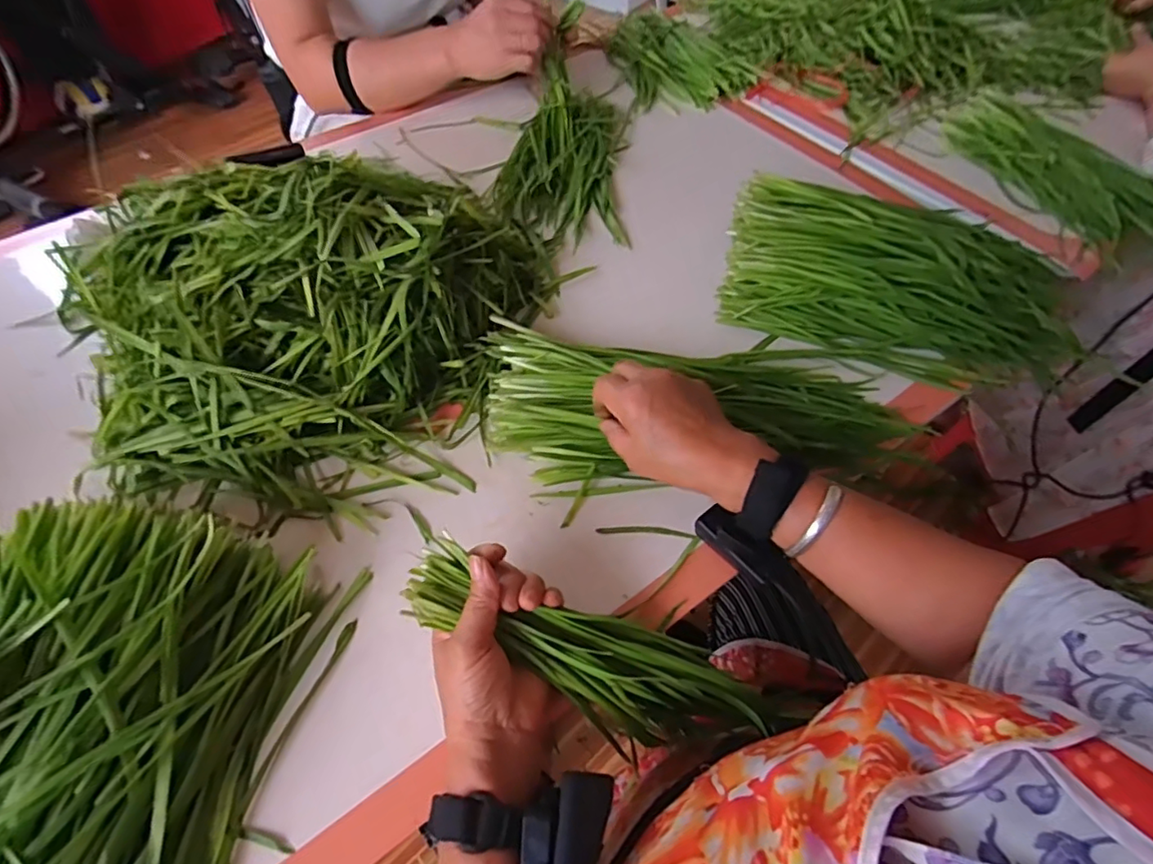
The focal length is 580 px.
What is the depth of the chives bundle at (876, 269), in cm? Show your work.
Edges: (727, 266), (1080, 344)
Actual size ≈ 34.0 cm
Size in pixels = √((1080 - 727)² + (344 - 266)²) = 362 px
Depth = focal length × actual size / size in pixels = 580 × 34.0 / 362 = 54.5 cm
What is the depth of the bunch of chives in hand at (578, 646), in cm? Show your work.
Edges: (414, 567), (785, 728)
Actual size ≈ 27.9 cm
Size in pixels = √((785 - 414)² + (728 - 567)²) = 404 px
Depth = focal length × actual size / size in pixels = 580 × 27.9 / 404 = 40.1 cm
